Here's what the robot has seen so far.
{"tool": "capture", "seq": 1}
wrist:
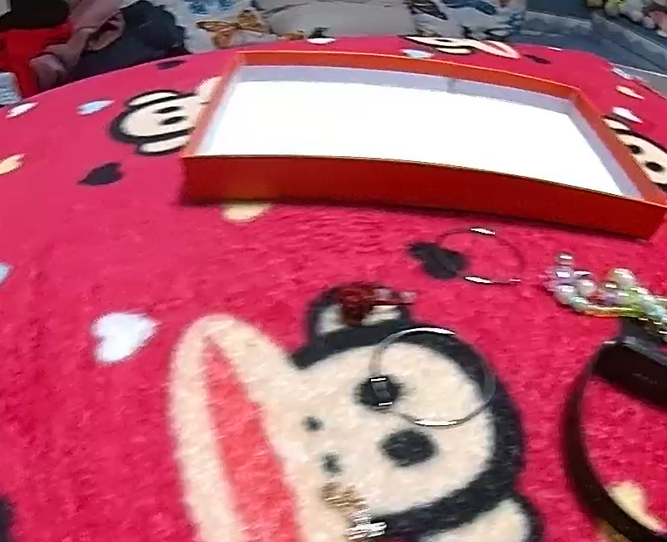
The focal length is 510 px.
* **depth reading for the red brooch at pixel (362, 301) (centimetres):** 23
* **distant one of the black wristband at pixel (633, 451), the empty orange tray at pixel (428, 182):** empty orange tray
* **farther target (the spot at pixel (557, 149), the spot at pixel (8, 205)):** spot at pixel (557, 149)
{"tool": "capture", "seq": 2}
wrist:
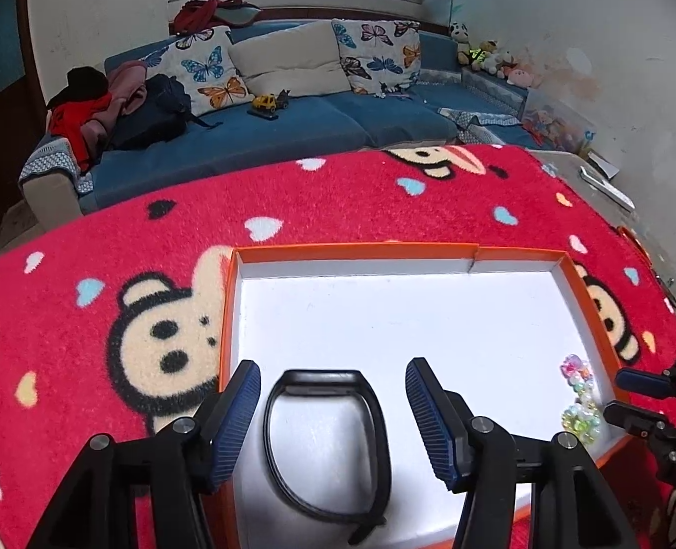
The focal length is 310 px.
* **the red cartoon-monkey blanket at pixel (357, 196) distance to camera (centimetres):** 29
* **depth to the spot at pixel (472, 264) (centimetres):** 24
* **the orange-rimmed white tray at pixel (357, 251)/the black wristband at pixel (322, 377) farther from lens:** orange-rimmed white tray
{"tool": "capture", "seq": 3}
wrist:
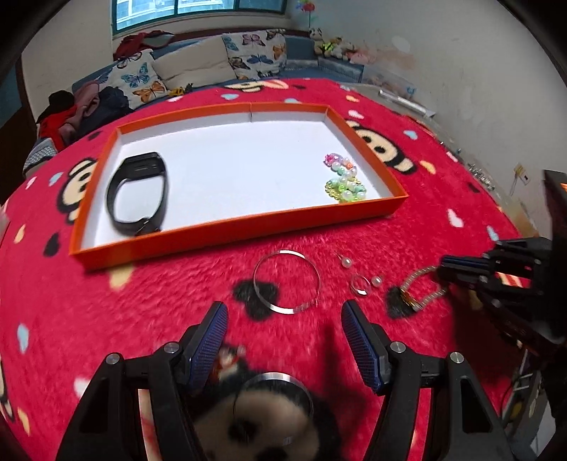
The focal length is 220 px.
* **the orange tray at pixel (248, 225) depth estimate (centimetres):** 15
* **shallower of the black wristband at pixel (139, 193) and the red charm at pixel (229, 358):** red charm
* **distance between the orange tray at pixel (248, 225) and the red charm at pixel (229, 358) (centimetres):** 9
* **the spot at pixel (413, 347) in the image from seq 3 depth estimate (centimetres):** 13
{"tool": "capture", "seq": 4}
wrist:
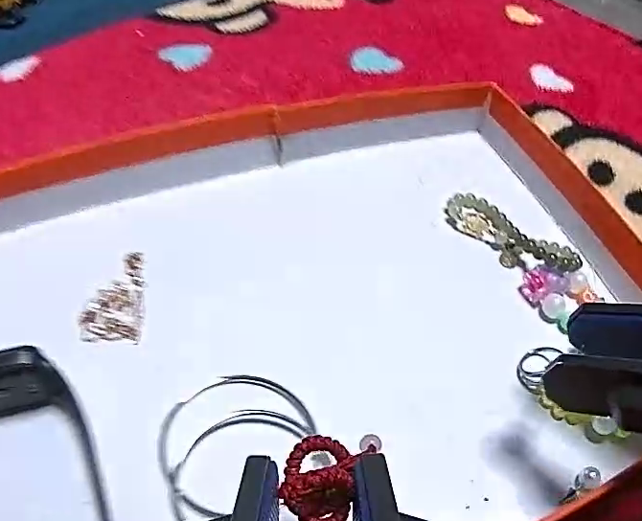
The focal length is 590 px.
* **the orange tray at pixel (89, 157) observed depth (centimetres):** 22
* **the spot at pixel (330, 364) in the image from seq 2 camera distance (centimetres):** 18
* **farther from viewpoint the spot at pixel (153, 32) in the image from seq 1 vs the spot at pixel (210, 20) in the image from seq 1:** spot at pixel (210, 20) in the image from seq 1
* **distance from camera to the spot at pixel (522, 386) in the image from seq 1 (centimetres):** 20
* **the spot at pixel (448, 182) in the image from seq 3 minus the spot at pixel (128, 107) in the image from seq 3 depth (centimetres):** -54
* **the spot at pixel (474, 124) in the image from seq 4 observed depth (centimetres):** 29
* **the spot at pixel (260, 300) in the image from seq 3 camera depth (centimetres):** 14
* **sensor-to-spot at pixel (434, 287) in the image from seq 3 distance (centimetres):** 17
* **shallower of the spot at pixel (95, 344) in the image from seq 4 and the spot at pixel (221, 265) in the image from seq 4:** spot at pixel (95, 344) in the image from seq 4
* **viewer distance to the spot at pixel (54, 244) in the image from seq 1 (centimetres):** 27
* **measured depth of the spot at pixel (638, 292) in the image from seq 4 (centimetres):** 22
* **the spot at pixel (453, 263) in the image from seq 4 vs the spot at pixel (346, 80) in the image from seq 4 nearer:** spot at pixel (453, 263) in the image from seq 4
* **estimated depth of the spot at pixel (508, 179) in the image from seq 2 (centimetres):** 36
